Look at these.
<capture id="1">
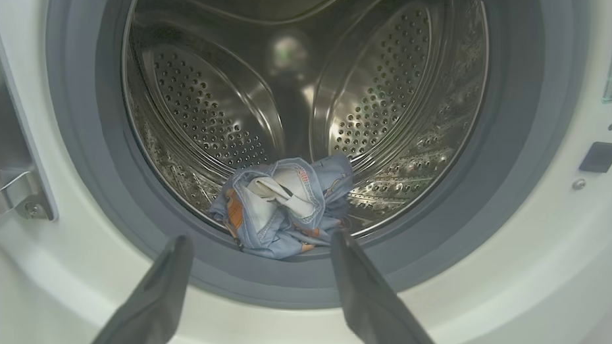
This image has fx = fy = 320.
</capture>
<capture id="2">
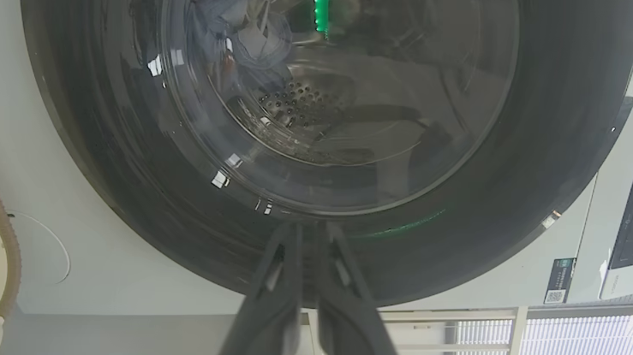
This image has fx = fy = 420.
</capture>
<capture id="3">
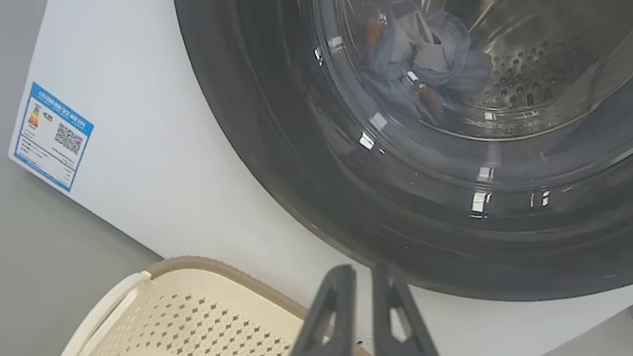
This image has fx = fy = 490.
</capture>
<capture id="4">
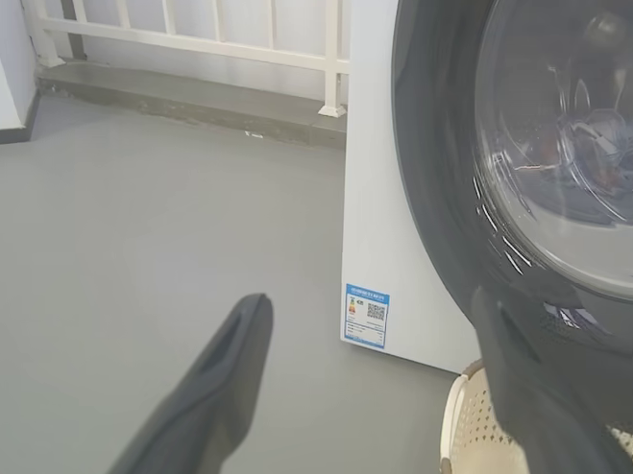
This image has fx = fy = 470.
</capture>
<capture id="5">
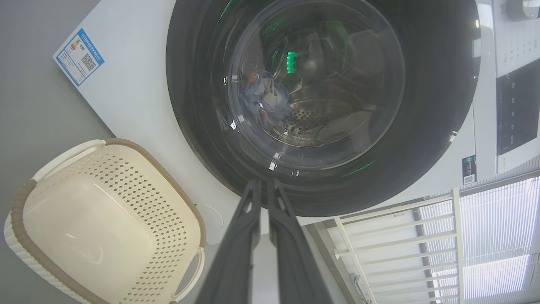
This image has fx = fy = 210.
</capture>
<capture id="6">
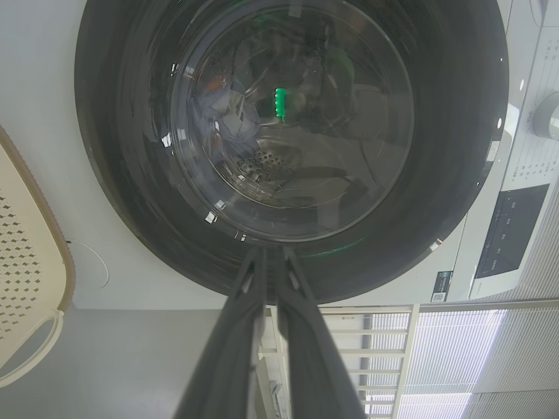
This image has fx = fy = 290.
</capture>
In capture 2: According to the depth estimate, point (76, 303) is 0.521 meters from the camera.
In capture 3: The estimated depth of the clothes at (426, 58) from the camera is 0.441 meters.
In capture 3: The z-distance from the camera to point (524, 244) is 0.393 meters.
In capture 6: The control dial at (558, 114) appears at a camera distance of 0.332 meters.
